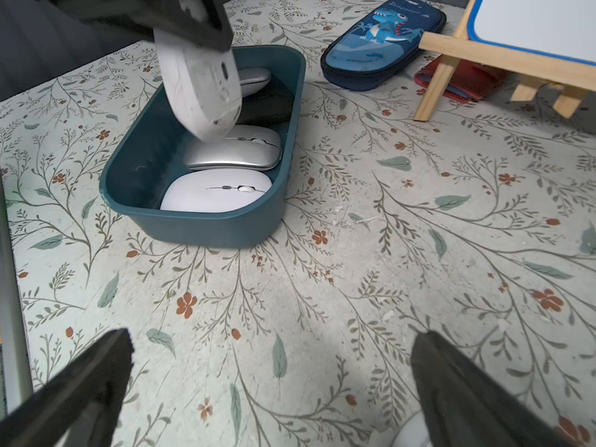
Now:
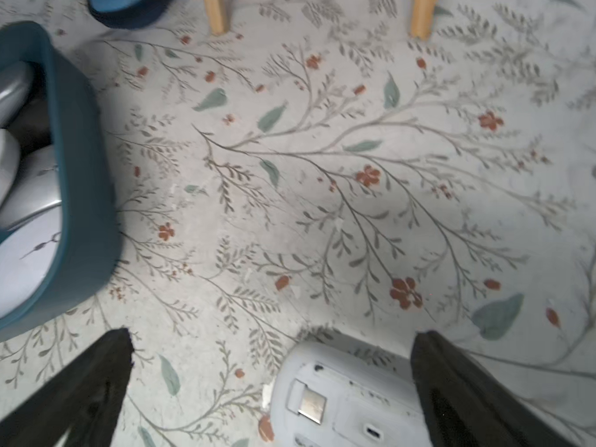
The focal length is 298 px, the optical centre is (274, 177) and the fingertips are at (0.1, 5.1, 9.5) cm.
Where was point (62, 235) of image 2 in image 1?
[265, 189]
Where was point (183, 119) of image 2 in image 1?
[365, 163]
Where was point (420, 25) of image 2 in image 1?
out of view
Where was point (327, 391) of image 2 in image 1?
out of view
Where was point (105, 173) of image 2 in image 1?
[289, 168]
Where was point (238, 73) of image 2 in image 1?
[427, 155]
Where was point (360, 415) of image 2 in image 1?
out of view
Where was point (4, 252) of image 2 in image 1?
[189, 179]
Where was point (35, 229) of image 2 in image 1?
[223, 175]
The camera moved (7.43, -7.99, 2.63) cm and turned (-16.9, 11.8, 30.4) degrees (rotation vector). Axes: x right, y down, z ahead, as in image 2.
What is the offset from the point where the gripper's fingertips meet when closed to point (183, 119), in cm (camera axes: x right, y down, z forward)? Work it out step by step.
In image 1: (365, 163)
Lens distortion: small
With the camera's turn undone = (365, 163) rotated by (16.9, -11.8, -30.4) degrees = (264, 46)
Parallax in x = 264 − 183 = 81 px
Pixels from centre = 264 − 274 = -10 px
Depth = (focal length × move right − pixels from centre × move ahead) ÷ parallax = (298 × 7.43 − (-10) × 2.63) ÷ 81 = (2214.14 − (-26.3)) ÷ 81 = 2240.44 ÷ 81 = 27.7 cm
Right of the camera ≈ -8.5 cm
Down from the camera ≈ -5.0 cm
From the fingertips = (right, down, depth) − fingertips = (-8.5, -5.0, 27.7) − (0.1, 5.1, 9.5) = (-8.6, -10.1, 18.2) cm
Between the fingers? no
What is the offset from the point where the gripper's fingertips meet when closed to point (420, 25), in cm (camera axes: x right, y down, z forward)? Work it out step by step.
In image 1: out of view, so can't triangulate
Depth ≈ 22.7 cm
Right of the camera ≈ 11.2 cm
Down from the camera ≈ -10.8 cm
From the fingertips = (right, down, depth) − fingertips = (11.2, -10.8, 22.7) − (0.1, 5.1, 9.5) = (11.1, -15.9, 13.2) cm
Between the fingers? no
